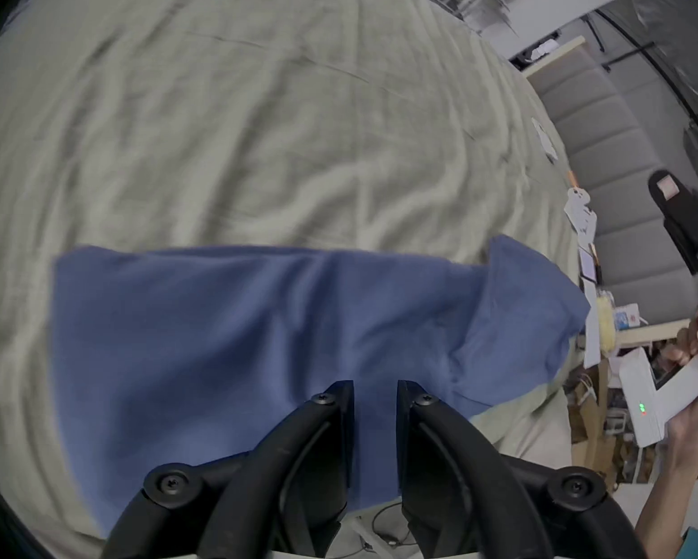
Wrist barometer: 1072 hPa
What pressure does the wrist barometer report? 1072 hPa
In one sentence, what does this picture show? A black two-jawed gripper is over a bed with a pale green sheet and a piece of blue fabric lying on it, with a person's hand holding a white device at the right.
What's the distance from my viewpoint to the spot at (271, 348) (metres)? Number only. 0.124
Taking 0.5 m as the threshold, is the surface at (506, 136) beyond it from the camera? No.
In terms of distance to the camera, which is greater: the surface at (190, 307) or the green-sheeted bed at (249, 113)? green-sheeted bed at (249, 113)
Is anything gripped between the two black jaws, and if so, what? Nothing is gripped
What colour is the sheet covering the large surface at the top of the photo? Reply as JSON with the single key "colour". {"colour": "pale green"}
